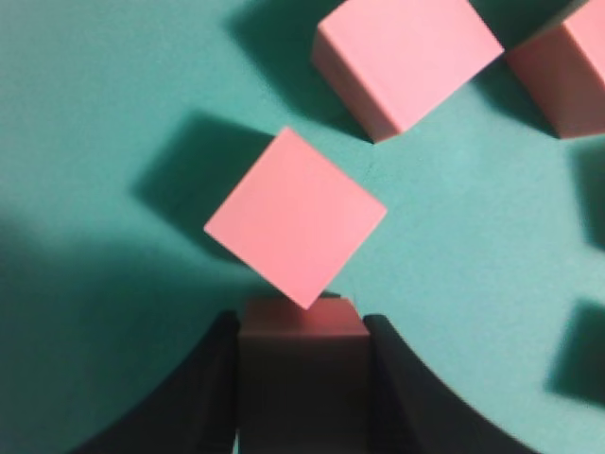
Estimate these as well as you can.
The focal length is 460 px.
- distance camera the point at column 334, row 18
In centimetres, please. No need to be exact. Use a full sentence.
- The z-distance from the camera to the point at column 334, row 18 is 10 cm.
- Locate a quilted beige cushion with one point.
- I can't see the quilted beige cushion here.
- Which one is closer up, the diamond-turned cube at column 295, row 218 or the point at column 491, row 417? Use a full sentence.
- Comparing the diamond-turned cube at column 295, row 218 with the point at column 491, row 417, the nearer to the camera is the diamond-turned cube at column 295, row 218.
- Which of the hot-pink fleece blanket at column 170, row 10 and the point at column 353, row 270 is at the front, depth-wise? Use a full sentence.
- I can't see the hot-pink fleece blanket here.
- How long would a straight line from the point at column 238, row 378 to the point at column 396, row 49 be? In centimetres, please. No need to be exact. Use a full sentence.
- distance from the point at column 238, row 378 to the point at column 396, row 49 is roughly 8 cm
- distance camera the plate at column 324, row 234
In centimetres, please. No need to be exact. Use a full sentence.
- There isn't a plate in this view.
